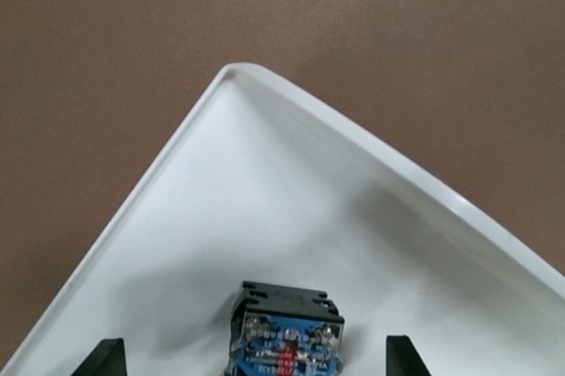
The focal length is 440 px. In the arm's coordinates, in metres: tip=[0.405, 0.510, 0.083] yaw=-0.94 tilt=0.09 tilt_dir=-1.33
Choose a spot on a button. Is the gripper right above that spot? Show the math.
Button: at (254, 370)
Spot straight below the gripper: (256, 344)
Error right in the picture ≈ -0.001 m
Error up in the picture ≈ 0.005 m (measured in the arm's xy plane; from this camera angle, the point appears below the landing spot)
Picture right, in the arm's axes = (cos(yaw), sin(yaw)) = (cos(-0.94), sin(-0.94)) = (0.590, -0.808)
Picture up, in the arm's axes = (-sin(yaw), cos(yaw)) = (0.808, 0.590)
Move = error right × picture right + error up × picture up = -0.001 × (0.590, -0.808) + 0.005 × (0.808, 0.590) = (0.003, 0.004) m
New position = tip + move = (0.405, 0.510) + (0.003, 0.004) = (0.408, 0.514) m
Distance to move = √(0.003² + 0.004²) = 0.005 m
Lined up (within 0.02 m)? 0.005 < 0.02, so yes
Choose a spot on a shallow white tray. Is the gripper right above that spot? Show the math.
Shallow white tray: at (261, 194)
Spot straight below the gripper: (256, 344)
Error right in the picture ≈ 0.003 m
Error up in the picture ≈ 0.056 m
Picture right, in the arm's axes = (cos(yaw), sin(yaw)) = (cos(-0.94), sin(-0.94)) = (0.590, -0.808)
Picture up, in the arm's axes = (-sin(yaw), cos(yaw)) = (0.808, 0.590)
Move = error right × picture right + error up × picture up = 0.003 × (0.590, -0.808) + 0.056 × (0.808, 0.590) = (0.047, 0.031) m
New position = tip + move = (0.405, 0.510) + (0.047, 0.031) = (0.452, 0.541) m
Distance to move = √(0.047² + 0.031²) = 0.056 m
Lined up (within 0.02 m)? 0.056 ≥ 0.02, so no
